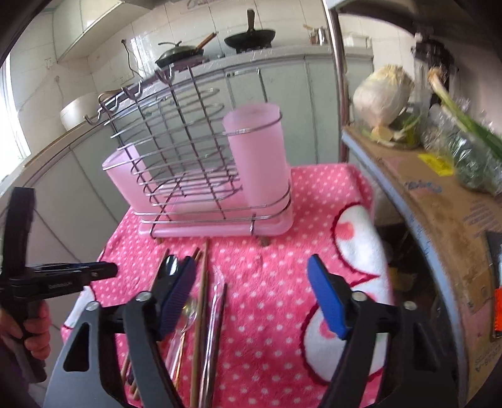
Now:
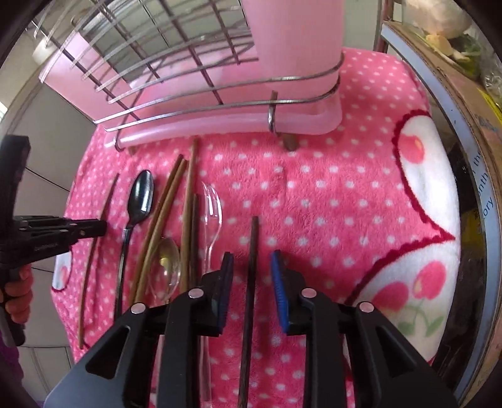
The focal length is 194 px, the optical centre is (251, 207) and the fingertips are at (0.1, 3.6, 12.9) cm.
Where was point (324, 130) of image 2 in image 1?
[282, 231]
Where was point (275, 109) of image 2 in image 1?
[254, 222]
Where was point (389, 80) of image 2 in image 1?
[333, 186]
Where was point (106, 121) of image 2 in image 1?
[144, 215]
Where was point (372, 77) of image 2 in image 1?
[321, 187]
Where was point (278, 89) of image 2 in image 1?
[256, 211]
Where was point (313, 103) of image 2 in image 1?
[275, 217]
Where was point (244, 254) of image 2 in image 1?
[236, 302]
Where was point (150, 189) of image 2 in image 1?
[176, 267]
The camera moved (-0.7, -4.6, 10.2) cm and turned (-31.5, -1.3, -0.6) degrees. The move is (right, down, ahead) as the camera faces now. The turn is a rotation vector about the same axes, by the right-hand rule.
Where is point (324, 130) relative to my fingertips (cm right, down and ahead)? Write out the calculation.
Same point in image 1: (282, 231)
Lens distortion: too large to triangulate
Depth by eye ≈ 12.0 cm
Right of the camera ≈ 5.1 cm
Down from the camera ≈ -5.3 cm
Offset = (right, down, depth) - fingertips = (5.1, -5.3, 12.0) - (0.1, 3.6, 12.9) = (5.0, -8.9, -0.9) cm
Is that point where the fingertips would close? no
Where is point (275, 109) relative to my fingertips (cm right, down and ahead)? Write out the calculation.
Same point in image 1: (254, 222)
Lens distortion: too large to triangulate
Depth by eye ≈ 12.1 cm
Right of the camera ≈ 1.7 cm
Down from the camera ≈ -6.8 cm
Offset = (right, down, depth) - fingertips = (1.7, -6.8, 12.1) - (0.1, 3.6, 12.9) = (1.6, -10.4, -0.8) cm
Is that point where the fingertips would close? no
